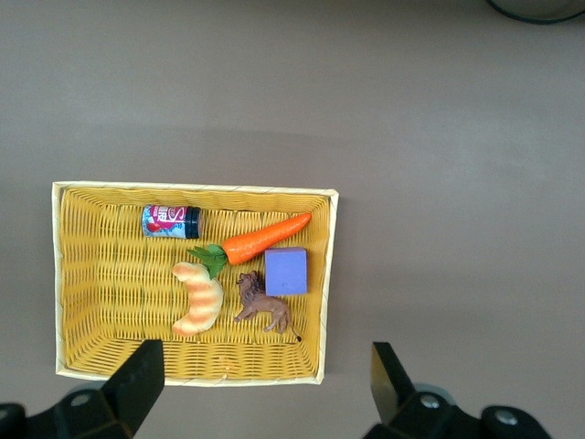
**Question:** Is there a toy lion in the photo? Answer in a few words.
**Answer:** Yes, there is.

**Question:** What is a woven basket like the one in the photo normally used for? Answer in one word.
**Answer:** Storage

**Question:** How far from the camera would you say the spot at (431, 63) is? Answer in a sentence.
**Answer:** In camera coordinates, the spot at (431, 63) has a depth of 554 mm.

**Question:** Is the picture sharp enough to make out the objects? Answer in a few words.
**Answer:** Yes, reasonably sharp.

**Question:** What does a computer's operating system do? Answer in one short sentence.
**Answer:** It manages the computer's hardware and lets other programs run.

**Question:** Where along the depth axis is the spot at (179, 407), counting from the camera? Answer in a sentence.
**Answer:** The z-distance from the camera to the spot at (179, 407) is 580 mm.

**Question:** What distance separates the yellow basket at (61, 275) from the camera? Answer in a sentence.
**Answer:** Along the camera's viewing axis, the yellow basket at (61, 275) is 492 mm out.

